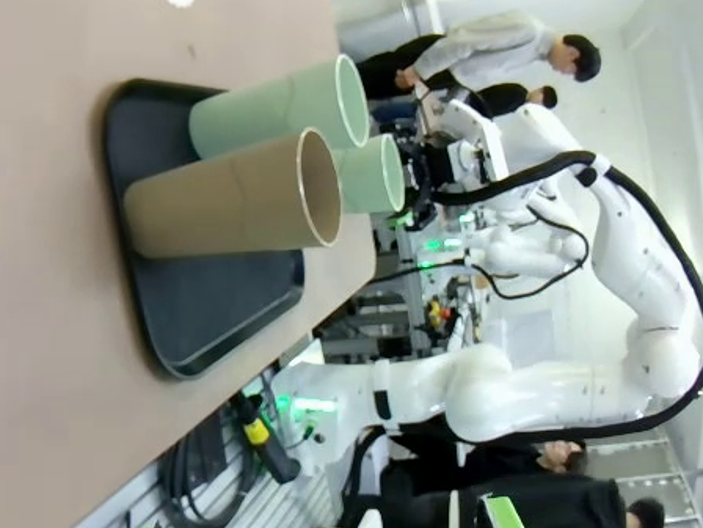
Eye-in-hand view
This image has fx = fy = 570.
Seen from the camera, the point at <670, 110> lies further off than the point at <146, 82> by about 356.0 centimeters.
The vector from the point at <287, 368> to the point at <146, 82> has a length of 66.5 centimeters.
Along the camera's viewing axis, the point at <157, 68> is 49.4 centimeters out.
Of the point at <287, 368> and the point at <335, 475>, the one nearer the lens is the point at <287, 368>.
The distance from the camera to the point at <196, 135> is 52.7 centimeters.
The z-distance from the camera to the point at <567, 16> is 417.1 centimeters.
